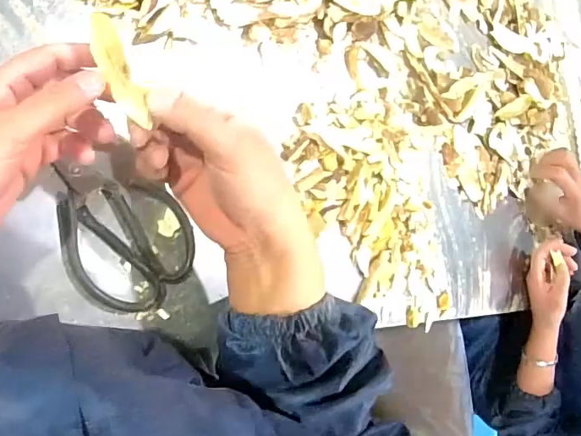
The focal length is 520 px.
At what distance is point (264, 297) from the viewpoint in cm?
34.5

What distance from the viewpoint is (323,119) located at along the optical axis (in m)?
0.50

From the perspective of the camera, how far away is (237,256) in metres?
0.35

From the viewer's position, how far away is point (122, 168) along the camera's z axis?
1.268ft

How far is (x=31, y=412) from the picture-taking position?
0.17 metres

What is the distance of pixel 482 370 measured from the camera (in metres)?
0.86

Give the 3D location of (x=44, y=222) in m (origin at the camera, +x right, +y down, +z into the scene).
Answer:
(-0.177, -0.002, 0.350)

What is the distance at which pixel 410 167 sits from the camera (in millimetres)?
560

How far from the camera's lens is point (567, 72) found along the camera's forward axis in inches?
33.56

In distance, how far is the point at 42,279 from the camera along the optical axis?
1.148ft

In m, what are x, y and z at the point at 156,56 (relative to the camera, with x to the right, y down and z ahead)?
(-0.103, -0.136, 0.405)
